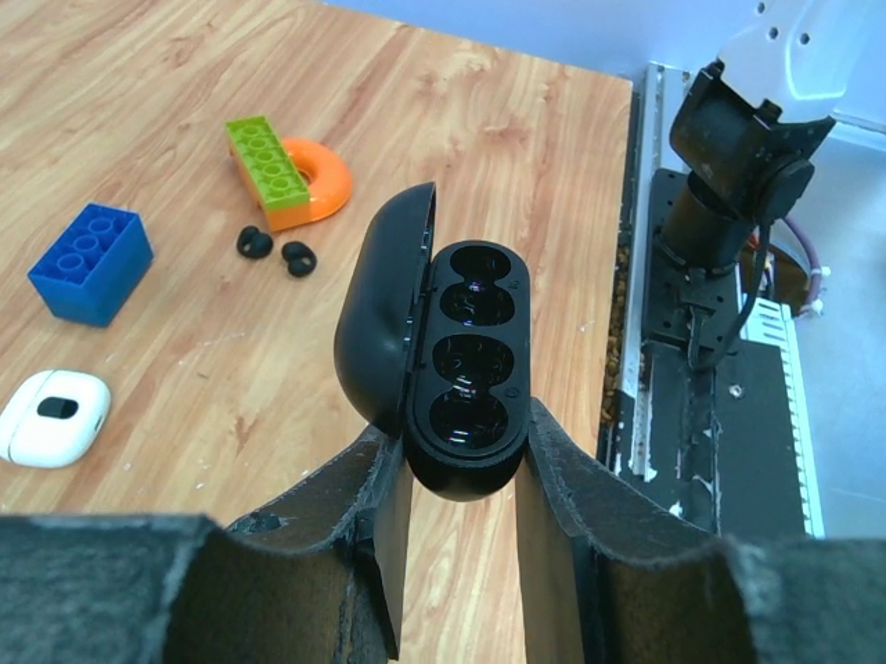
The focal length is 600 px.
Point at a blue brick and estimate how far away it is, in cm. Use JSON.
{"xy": [85, 275], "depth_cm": 34.4}
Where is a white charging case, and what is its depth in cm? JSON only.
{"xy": [57, 408], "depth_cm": 30.6}
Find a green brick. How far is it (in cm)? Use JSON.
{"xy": [280, 186], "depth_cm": 42.5}
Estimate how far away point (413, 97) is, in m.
0.57
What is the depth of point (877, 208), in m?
0.57
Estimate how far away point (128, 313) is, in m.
0.38
